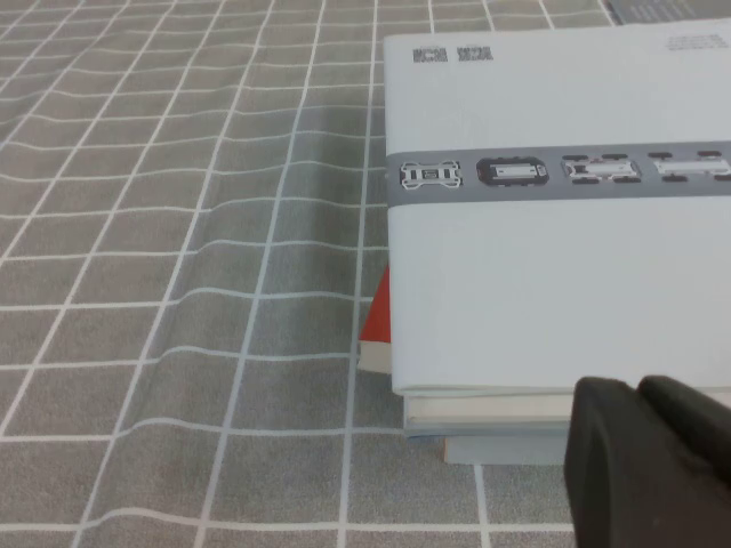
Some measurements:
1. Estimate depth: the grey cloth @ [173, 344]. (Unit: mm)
306 millimetres, roughly.
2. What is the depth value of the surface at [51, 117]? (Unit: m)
It's about 0.498 metres away.
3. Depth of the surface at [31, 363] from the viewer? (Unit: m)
Its depth is about 0.309 metres.
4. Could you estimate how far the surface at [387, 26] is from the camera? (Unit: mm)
Approximately 588 millimetres.
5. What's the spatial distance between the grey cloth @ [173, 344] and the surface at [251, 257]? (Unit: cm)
About 6.7 centimetres.
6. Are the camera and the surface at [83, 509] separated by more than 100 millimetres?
yes
